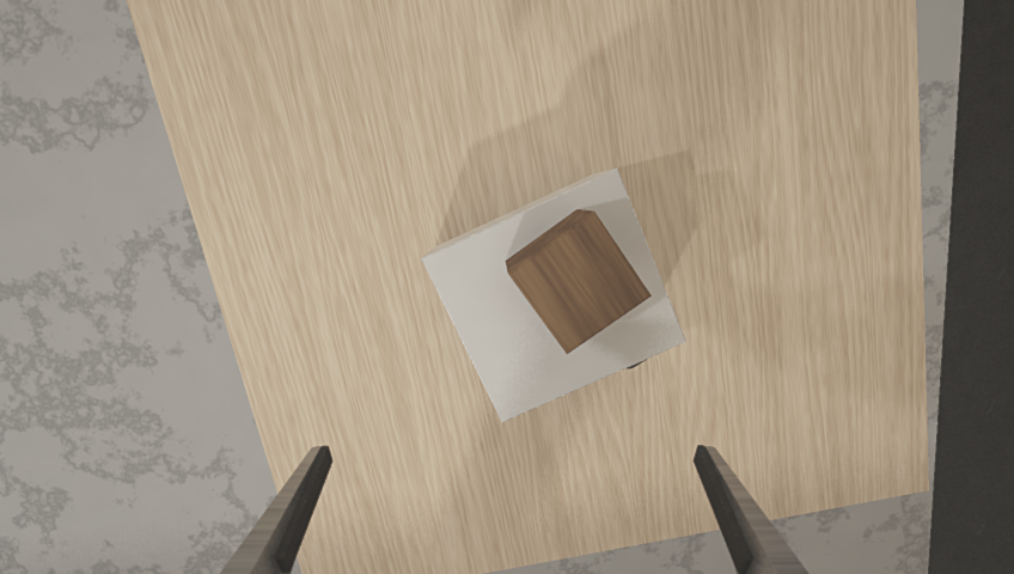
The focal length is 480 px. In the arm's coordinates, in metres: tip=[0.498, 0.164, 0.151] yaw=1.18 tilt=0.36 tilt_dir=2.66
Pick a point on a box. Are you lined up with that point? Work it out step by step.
Box: pixel (513, 327)
Spot straight below the gripper: (504, 347)
Error right in the picture ≈ 0.004 m
Error up in the picture ≈ 0.010 m
Picture right, in the arm's axes = (cos(yaw), sin(yaw)) = (cos(1.18), sin(1.18)) = (0.381, 0.925)
Picture up, in the arm's axes = (-sin(yaw), cos(yaw)) = (-0.925, 0.381)
Move = error right × picture right + error up × picture up = 0.004 × (0.381, 0.925) + 0.010 × (-0.925, 0.381) = (-0.008, 0.008) m
Goal = tip + move = (0.498, 0.164) + (-0.008, 0.008) = (0.490, 0.172) m
Distance to move = √((-0.008)² + 0.008²) = 0.011 m
Lined up (within 0.02 m)? 0.011 < 0.02, so yes
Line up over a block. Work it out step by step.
Block: pixel (576, 279)
Spot straight below the gripper: (504, 347)
Error right in the picture ≈ 0.029 m
Error up in the picture ≈ 0.042 m
Picture right, in the arm's axes = (cos(yaw), sin(yaw)) = (cos(1.18), sin(1.18)) = (0.381, 0.925)
Picture up, in the arm's axes = (-sin(yaw), cos(yaw)) = (-0.925, 0.381)
Move = error right × picture right + error up × picture up = 0.029 × (0.381, 0.925) + 0.042 × (-0.925, 0.381) = (-0.028, 0.043) m
Goal = tip + move = (0.498, 0.164) + (-0.028, 0.043) = (0.470, 0.207) m
Distance to move = √((-0.028)² + 0.043²) = 0.051 m
Already lined up (within 0.02 m)? 0.051 ≥ 0.02, so no
